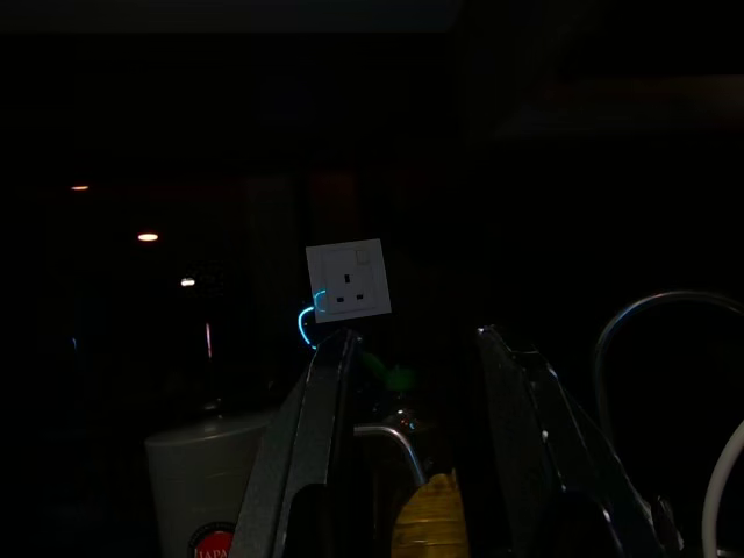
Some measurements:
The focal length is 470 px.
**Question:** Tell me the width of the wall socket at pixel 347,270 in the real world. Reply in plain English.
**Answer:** A grasp on the wall socket at pixel 347,270 requires a jaw opening of about 8.3 centimetres.

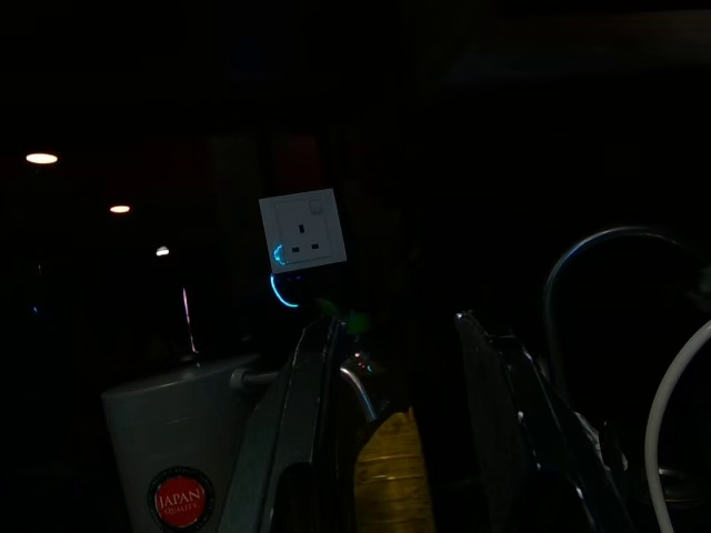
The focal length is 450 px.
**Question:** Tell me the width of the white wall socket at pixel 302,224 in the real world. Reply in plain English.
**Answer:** A grasp on the white wall socket at pixel 302,224 requires a jaw opening of about 8.4 centimetres.

